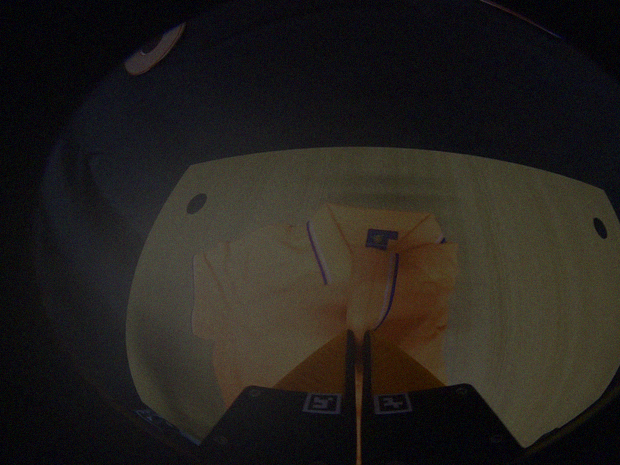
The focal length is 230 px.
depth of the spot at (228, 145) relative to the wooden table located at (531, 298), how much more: ~10.7 inches
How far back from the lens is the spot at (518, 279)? ~7.1 inches
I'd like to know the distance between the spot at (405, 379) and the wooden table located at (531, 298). ~9.9 inches
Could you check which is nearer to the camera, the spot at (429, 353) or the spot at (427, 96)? The spot at (429, 353)
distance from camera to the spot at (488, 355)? ~5.8 inches
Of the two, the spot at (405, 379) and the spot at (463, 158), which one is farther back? The spot at (463, 158)
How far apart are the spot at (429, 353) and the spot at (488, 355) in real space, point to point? ~3.2 inches
